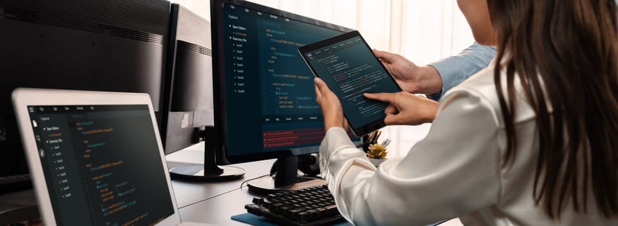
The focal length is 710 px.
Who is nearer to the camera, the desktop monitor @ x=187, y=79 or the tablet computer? The tablet computer is closest.
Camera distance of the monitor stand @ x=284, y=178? Close to 1.67 meters.
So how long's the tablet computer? Probably 0.22 meters.
